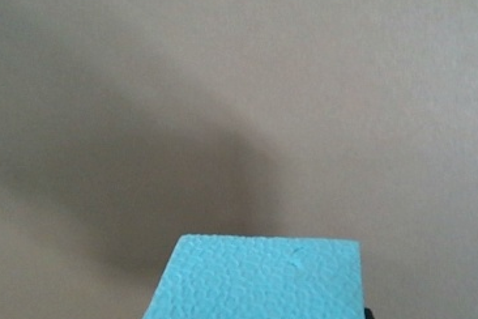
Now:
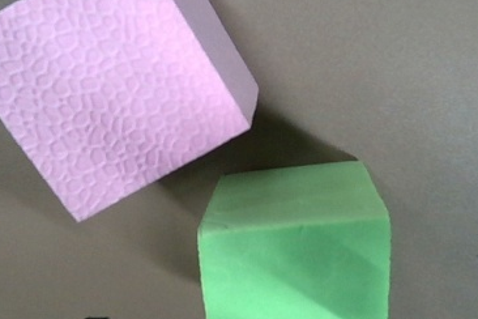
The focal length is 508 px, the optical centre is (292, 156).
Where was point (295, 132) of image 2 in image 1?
out of view
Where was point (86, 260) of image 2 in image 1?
out of view
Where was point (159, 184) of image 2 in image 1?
out of view
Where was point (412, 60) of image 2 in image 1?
out of view
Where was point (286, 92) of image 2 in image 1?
out of view
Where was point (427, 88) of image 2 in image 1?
out of view
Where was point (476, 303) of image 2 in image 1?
out of view
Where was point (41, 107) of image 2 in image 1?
out of view
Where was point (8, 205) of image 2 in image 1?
out of view
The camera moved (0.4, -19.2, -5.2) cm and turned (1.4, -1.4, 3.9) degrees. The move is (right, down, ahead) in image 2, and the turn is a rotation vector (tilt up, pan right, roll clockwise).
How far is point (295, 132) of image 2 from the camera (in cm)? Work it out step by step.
Same point in image 1: out of view, so can't triangulate
Depth ~ 20.3 cm
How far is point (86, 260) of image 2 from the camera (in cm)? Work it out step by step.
Same point in image 1: out of view, so can't triangulate
Depth ~ 21.7 cm
